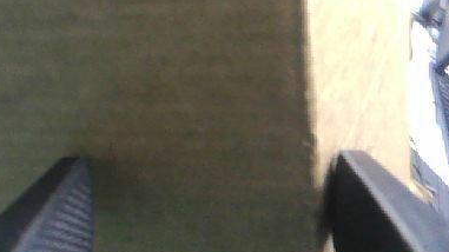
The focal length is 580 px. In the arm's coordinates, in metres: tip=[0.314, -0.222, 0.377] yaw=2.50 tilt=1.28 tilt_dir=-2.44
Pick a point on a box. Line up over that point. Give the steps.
Box: at (130, 1)
Where the gripper would land: (216, 195)
Offset right in the image ~ -0.036 m
Offset up in the image ~ 0.012 m
Image right, in the arm's axes = (cos(yaw), sin(yaw)) = (cos(2.50), sin(2.50)) = (-0.801, 0.598)
Image up, in the arm's axes = (-sin(yaw), cos(yaw)) = (-0.598, -0.801)
Move = offset right * image right + offset up * image up = -0.036 * (-0.801, 0.598) + 0.012 * (-0.598, -0.801) = (0.022, -0.031) m
Goal = tip + move = (0.314, -0.222) + (0.022, -0.031) = (0.336, -0.253) m
Distance to move = sqrt(0.022**2 + (-0.031)**2) = 0.038 m
Lined up to begin with (within 0.02 m)? 0.038 >= 0.02, so no
